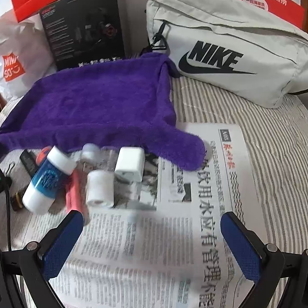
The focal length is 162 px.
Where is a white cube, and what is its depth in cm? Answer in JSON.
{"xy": [129, 164], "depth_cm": 16.5}
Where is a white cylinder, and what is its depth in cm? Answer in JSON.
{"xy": [100, 188], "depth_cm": 15.1}
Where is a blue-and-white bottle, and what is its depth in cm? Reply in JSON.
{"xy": [49, 181], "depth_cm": 14.4}
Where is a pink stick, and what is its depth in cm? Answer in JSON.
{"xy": [74, 194], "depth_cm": 16.2}
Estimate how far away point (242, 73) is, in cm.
21.1
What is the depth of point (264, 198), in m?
0.154
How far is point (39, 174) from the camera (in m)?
0.142
